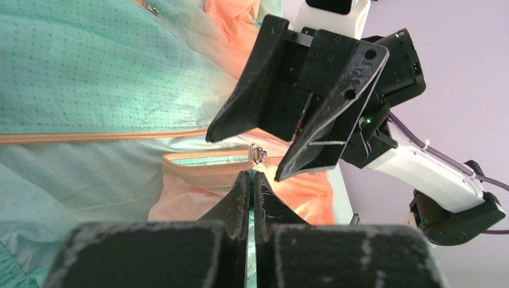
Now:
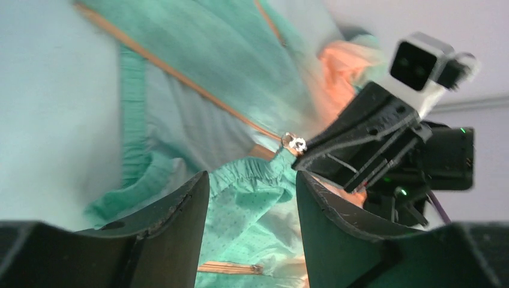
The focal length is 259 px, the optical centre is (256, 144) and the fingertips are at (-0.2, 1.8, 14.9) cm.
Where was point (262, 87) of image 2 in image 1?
[152, 83]
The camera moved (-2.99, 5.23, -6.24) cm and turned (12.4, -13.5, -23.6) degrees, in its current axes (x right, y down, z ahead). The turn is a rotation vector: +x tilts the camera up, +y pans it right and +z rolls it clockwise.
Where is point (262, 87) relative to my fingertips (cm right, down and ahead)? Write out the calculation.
In image 1: (152, 83)
Lens distortion: small
Without the rotation = (152, 83) rotated by (-12.4, 13.5, 23.6) degrees = (238, 119)
Disparity in y = 119 - 87 = 32 px
Pixels from centre = 119 - 144 = -25 px
Depth = (focal length * move down - pixels from centre * move ahead) / disparity = (259 * 5.23 - (-25) * (-6.24)) / 32 = (1354.57 - 156) / 32 = 1198.57 / 32 = 37.5 cm
Right of the camera = (x - centre x) * depth / focal length = (262 - 256) * 37.5 / 259 = 0.9 cm
Down from the camera = (y - centre y) * depth / focal length = (87 - 144) * 37.5 / 259 = -8.3 cm
From the fingertips = (right, down, depth) - fingertips = (0.9, -8.3, 37.5) - (-0.2, 1.8, 14.9) = (1.1, -10.1, 22.6) cm
Between the fingers? no
